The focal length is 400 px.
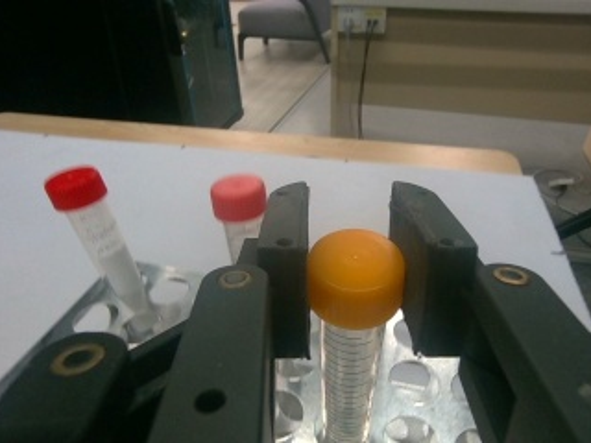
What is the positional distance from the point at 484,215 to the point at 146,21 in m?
1.434

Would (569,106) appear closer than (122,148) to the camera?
No

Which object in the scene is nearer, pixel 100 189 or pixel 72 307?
pixel 100 189

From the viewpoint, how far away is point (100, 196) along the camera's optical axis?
0.173m

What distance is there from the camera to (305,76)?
318.3 centimetres

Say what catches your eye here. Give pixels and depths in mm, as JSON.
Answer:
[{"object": "metal rack", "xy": [159, 288], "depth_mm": 299}]

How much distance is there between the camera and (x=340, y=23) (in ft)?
4.782

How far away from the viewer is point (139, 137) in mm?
574

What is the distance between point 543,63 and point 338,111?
0.750 m

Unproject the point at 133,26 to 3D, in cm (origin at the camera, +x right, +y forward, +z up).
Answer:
(-54.6, 139.4, 66.2)

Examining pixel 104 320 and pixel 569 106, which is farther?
pixel 569 106

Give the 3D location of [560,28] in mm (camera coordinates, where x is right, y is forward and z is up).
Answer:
(853, 1231, 622)

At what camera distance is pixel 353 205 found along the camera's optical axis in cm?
38.1

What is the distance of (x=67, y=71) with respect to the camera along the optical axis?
1406 mm

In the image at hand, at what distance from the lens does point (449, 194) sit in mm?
389

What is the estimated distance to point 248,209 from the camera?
0.151 metres

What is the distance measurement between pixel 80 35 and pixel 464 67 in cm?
130.1

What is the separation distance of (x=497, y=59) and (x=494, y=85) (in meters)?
0.088
